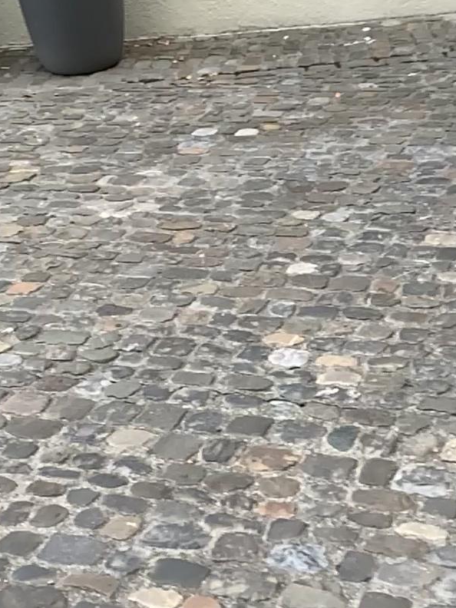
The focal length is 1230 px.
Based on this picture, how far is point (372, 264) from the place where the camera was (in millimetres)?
3566

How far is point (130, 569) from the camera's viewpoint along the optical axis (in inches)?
95.3

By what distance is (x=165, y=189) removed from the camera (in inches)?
174

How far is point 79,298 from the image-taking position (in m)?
3.63

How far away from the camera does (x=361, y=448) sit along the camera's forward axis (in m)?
2.70

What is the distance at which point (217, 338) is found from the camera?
10.7 ft

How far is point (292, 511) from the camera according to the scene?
2522mm

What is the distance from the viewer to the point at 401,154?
4.41 m

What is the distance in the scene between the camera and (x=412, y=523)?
7.95ft
